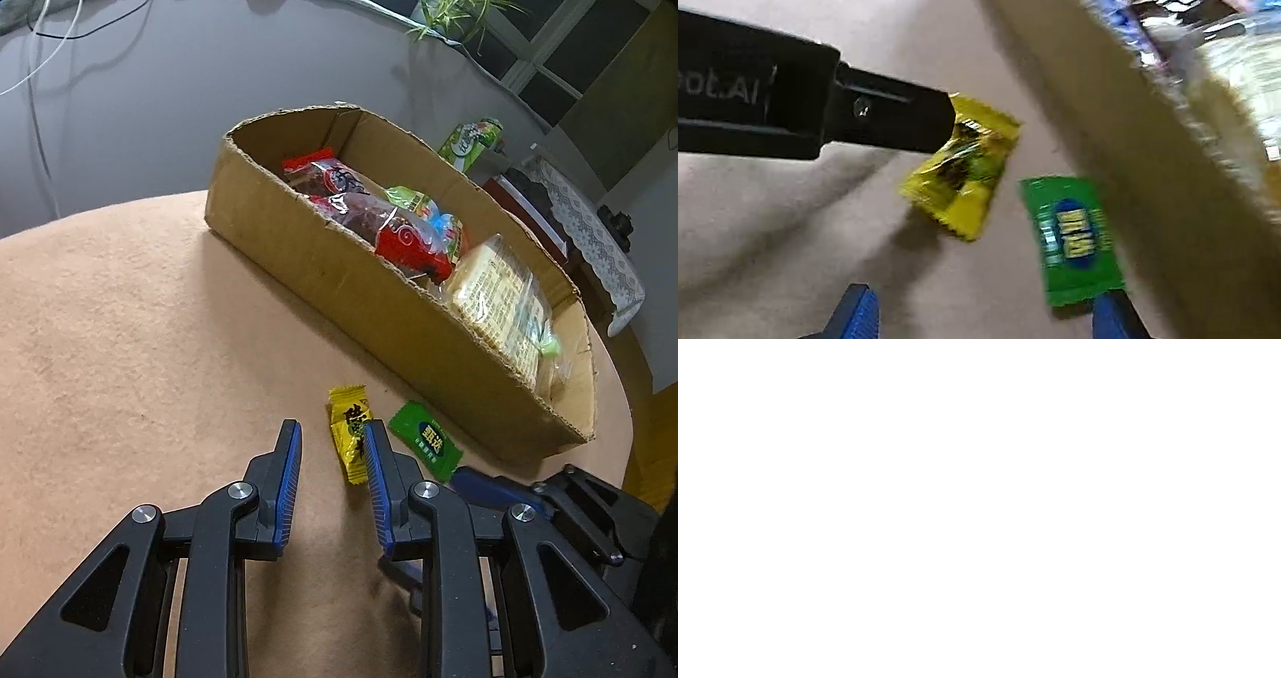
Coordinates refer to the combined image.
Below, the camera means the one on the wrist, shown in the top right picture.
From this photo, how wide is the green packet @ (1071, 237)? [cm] 2.3 cm
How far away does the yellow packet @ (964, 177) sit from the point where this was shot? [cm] 15.2 cm
